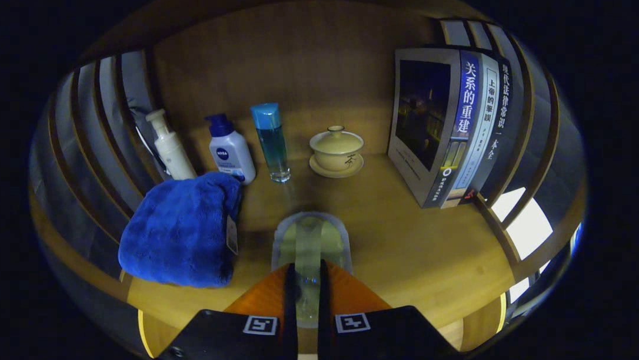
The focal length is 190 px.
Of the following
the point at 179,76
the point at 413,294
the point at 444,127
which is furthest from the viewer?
the point at 179,76

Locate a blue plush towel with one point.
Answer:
(181, 234)

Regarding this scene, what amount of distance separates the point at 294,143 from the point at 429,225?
26.8 cm

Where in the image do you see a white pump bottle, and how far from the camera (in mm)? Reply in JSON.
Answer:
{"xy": [171, 145], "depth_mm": 258}

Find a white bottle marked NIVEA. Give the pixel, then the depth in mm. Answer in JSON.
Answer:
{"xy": [230, 151], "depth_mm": 271}

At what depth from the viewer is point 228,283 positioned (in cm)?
14.6

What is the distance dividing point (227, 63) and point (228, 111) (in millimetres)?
105

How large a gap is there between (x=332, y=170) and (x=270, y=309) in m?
0.239

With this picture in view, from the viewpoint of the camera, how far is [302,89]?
0.275m

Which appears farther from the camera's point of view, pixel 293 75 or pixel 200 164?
pixel 200 164

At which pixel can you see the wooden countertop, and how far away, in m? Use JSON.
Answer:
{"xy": [414, 247], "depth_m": 0.171}

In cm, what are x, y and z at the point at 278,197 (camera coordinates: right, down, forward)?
(-5.6, 2.7, 25.6)

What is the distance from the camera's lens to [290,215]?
0.743 feet

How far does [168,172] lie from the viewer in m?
0.276

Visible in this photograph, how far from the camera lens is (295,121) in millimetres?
312

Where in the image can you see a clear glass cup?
(311, 247)

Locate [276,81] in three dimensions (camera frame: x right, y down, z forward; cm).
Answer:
(-6.7, -18.6, 26.3)

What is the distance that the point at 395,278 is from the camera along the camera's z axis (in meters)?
0.145

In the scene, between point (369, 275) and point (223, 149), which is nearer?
point (369, 275)

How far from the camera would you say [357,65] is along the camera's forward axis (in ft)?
0.801

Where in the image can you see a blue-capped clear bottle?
(271,141)

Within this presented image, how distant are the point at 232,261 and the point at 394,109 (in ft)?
1.058

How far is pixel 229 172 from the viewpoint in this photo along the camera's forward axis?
11.59 inches
